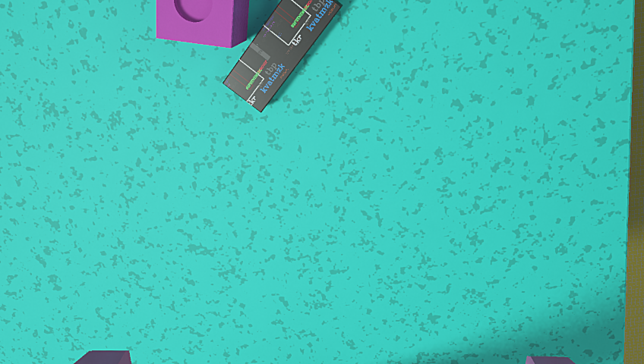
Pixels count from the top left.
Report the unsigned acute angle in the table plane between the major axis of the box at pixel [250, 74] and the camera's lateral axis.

52°

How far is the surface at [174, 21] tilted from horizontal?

0°

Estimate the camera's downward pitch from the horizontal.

68°

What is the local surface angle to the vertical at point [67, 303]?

90°

